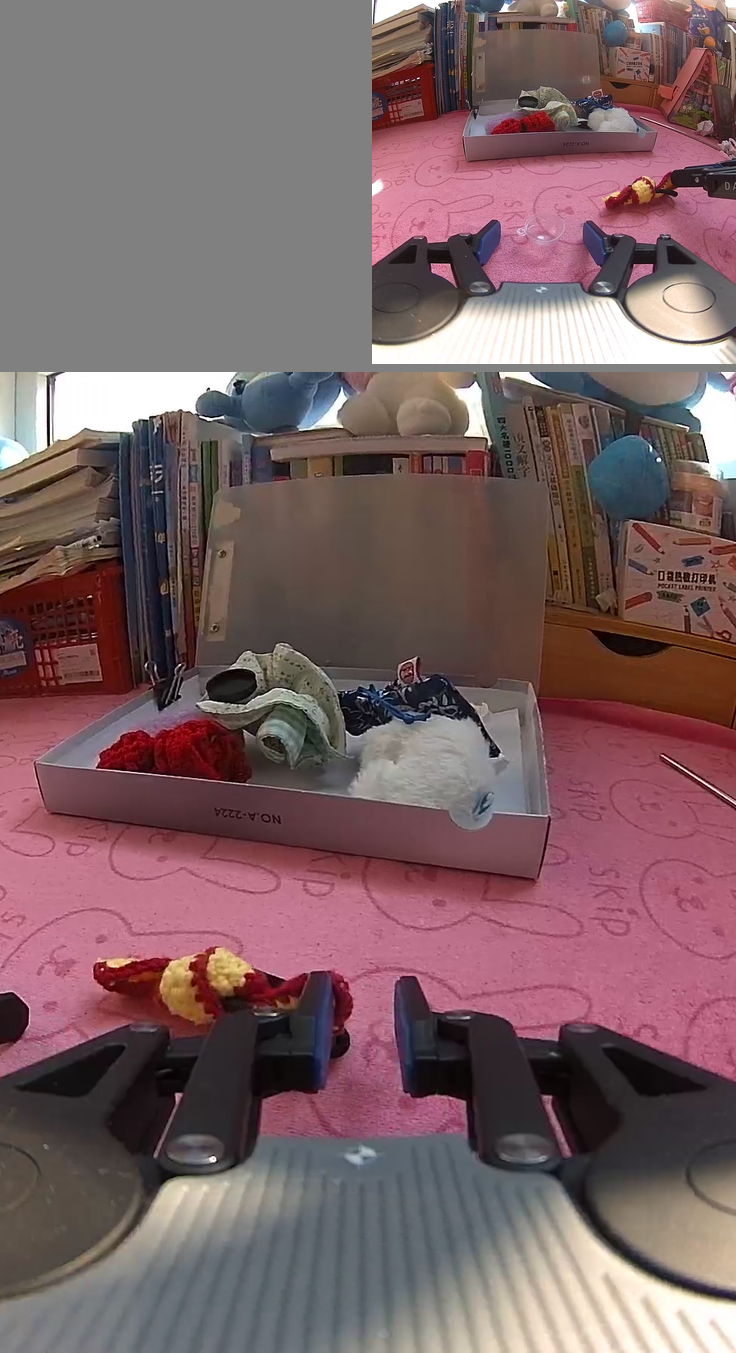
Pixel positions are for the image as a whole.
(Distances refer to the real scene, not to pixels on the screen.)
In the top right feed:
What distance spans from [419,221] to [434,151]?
15.6 centimetres

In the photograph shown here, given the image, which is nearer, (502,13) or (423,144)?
(423,144)

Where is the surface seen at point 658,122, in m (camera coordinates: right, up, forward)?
(0.282, 0.157, 0.494)

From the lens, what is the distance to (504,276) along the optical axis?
5.27 inches

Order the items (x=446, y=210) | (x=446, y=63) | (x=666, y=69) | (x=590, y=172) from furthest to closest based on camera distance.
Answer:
1. (x=666, y=69)
2. (x=446, y=63)
3. (x=590, y=172)
4. (x=446, y=210)

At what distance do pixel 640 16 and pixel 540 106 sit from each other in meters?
0.602

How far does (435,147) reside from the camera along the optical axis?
0.295m

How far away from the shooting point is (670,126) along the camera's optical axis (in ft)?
1.565

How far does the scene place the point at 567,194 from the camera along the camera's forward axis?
0.710ft

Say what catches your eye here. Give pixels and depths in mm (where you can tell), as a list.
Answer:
- pink toy house [694, 89]: 441 mm
- clear plastic half-dome [544, 232]
- open grey box [559, 146]: 278 mm

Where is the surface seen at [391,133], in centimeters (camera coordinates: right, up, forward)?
(-35.9, 10.5, 35.3)

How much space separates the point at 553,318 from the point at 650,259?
0.218 feet

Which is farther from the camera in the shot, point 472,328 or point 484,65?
point 484,65

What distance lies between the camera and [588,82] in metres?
0.478

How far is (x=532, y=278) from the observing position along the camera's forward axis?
0.135 meters

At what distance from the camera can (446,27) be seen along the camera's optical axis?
334mm

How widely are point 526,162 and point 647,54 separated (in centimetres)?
53.2

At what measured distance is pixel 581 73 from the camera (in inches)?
18.49
